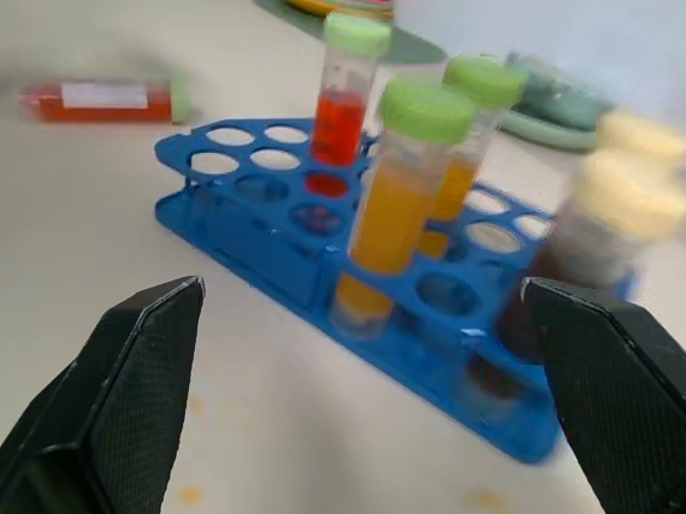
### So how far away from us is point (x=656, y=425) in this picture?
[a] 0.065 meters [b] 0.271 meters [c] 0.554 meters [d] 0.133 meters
a

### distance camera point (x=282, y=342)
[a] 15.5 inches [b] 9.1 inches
b

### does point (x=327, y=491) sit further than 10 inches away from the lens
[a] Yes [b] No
b

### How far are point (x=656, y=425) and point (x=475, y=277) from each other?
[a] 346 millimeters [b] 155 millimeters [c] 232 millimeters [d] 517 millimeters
b

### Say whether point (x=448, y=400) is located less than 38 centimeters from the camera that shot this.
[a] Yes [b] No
a

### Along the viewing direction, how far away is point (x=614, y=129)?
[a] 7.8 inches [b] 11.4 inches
a

